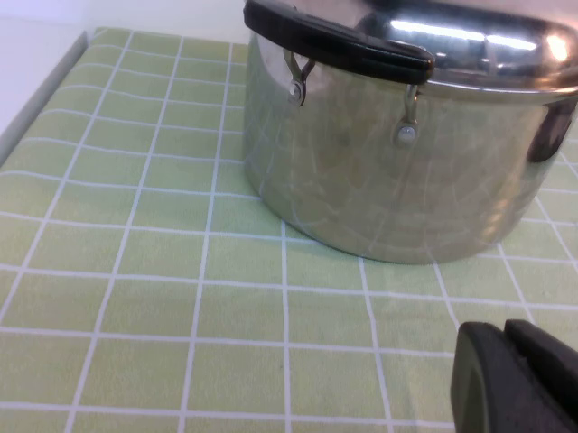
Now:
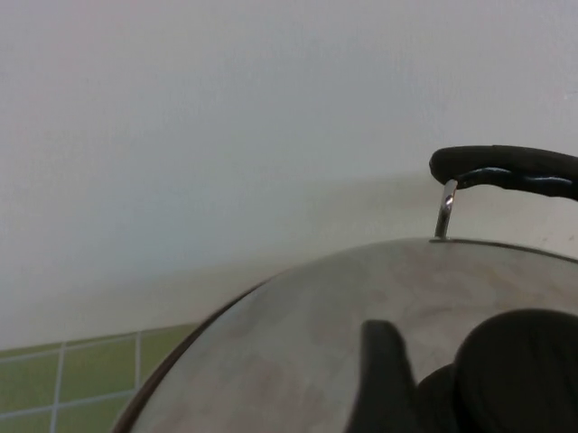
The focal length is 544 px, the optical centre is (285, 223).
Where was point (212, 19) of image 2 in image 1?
out of view
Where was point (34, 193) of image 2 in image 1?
out of view
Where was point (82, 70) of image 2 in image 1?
out of view
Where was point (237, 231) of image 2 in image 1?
out of view
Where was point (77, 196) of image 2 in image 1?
out of view
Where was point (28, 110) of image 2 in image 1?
out of view
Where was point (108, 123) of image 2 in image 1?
out of view
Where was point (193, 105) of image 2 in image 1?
out of view
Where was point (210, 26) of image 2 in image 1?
out of view
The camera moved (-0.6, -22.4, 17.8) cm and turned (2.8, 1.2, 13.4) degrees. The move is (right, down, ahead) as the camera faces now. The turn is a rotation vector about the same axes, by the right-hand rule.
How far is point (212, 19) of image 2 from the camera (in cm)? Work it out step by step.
In image 1: out of view, so can't triangulate
Depth: about 26.5 cm
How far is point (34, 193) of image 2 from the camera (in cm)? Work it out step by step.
In image 1: out of view, so can't triangulate
Depth: about 32.0 cm
